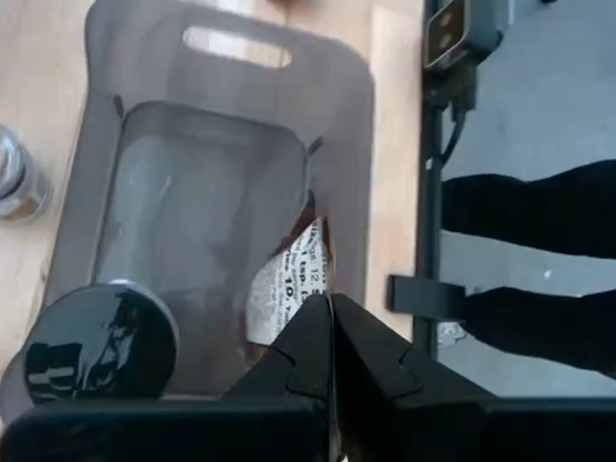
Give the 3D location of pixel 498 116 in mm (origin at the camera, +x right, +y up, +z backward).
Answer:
(667, 404, -1499)

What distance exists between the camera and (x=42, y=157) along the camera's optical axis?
0.23 m

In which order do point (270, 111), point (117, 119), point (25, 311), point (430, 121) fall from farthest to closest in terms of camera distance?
point (430, 121), point (270, 111), point (117, 119), point (25, 311)

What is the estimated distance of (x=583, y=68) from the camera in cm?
170.1

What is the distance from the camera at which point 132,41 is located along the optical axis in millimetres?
202

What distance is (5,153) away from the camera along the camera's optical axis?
174mm

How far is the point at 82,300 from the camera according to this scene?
11.7 centimetres

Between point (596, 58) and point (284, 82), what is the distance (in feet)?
6.55

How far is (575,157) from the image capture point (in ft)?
5.18

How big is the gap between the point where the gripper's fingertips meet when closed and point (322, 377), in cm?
4.6

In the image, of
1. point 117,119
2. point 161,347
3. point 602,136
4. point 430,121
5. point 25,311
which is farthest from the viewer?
point 602,136

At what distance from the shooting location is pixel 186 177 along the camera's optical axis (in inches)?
9.94

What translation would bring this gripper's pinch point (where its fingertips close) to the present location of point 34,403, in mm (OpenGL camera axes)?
(-80, -28, -1)

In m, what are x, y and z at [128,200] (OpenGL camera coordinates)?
(-0.105, 0.018, -0.238)

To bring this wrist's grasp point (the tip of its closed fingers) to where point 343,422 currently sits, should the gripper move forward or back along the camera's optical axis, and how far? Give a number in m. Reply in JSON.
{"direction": "back", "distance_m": 0.022}

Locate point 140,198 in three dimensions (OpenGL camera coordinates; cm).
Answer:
(-9.9, 1.9, -24.1)

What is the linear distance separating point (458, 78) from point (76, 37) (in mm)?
256

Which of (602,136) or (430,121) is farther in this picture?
(602,136)

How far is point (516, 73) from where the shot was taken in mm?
1573

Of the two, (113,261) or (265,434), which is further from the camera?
(113,261)

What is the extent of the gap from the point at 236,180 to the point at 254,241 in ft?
0.14

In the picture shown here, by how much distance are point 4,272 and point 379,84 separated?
272 millimetres

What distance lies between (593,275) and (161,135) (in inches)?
63.46

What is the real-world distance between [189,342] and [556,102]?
5.871 ft

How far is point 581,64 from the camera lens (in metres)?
1.70

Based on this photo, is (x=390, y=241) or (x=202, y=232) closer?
(x=202, y=232)

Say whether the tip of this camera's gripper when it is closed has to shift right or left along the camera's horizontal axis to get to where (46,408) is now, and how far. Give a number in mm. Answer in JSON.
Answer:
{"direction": "left", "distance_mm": 26}
